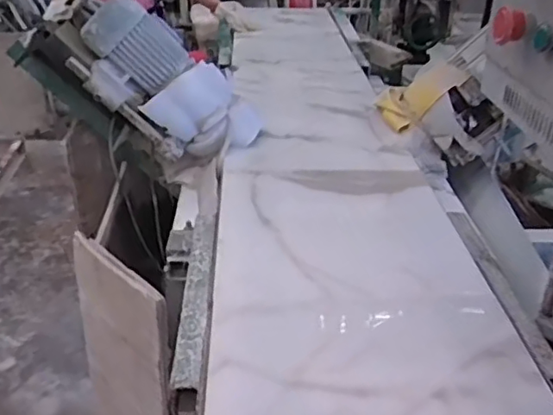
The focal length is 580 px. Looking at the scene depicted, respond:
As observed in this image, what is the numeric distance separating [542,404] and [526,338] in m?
0.136

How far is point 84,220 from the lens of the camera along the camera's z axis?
1.748m

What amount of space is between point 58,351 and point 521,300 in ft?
4.616

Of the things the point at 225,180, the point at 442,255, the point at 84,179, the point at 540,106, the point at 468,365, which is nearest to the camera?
the point at 540,106

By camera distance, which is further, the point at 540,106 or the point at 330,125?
the point at 330,125

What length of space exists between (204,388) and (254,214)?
0.431 meters

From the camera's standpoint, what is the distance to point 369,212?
123.4 cm

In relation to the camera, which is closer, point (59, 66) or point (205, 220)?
point (205, 220)

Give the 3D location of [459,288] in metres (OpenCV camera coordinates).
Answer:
(0.314, 0.139, 0.993)

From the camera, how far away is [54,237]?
2376 mm

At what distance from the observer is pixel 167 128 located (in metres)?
1.375

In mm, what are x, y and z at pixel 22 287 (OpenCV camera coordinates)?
(-912, 288, 2101)

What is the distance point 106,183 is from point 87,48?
0.491 metres

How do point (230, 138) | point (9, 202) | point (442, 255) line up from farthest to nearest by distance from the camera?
point (9, 202) > point (230, 138) > point (442, 255)

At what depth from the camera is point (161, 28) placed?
136.4 centimetres

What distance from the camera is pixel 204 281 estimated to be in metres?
0.968

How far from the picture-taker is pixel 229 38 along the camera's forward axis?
7.384 feet

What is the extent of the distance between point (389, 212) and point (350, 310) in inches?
15.32

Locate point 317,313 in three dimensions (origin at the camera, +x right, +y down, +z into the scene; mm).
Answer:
(63, 162, 885)

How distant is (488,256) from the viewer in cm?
106.0

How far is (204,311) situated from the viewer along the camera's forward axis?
2.972 ft

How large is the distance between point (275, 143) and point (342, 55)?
895 mm

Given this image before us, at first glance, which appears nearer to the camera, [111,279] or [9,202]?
[111,279]
